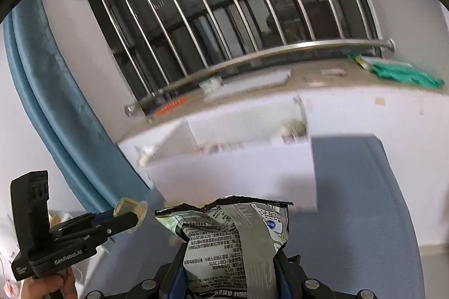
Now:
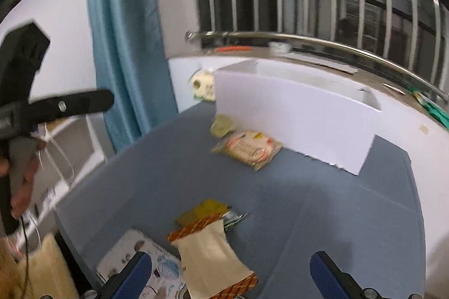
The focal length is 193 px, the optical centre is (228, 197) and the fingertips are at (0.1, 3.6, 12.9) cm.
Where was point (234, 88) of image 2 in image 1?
[167, 175]
